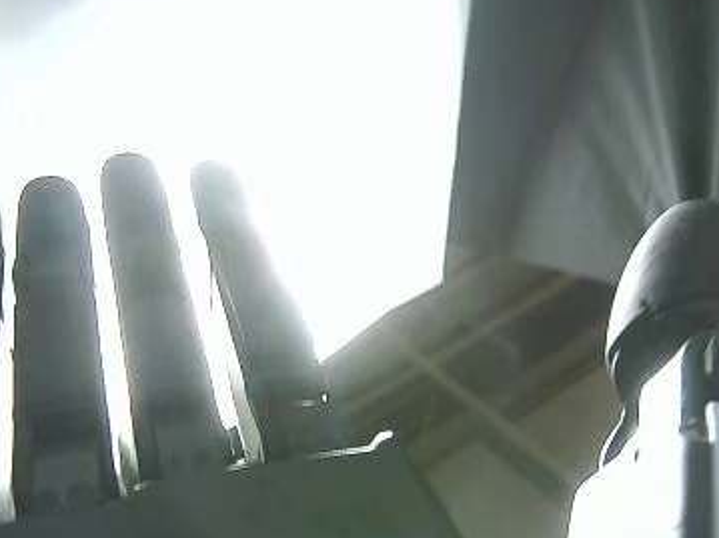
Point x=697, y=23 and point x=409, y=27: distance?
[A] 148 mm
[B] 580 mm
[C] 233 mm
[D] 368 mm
[C]
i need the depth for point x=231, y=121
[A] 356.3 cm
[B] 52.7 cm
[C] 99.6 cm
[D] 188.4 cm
[B]
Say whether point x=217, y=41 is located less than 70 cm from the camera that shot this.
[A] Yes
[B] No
[A]
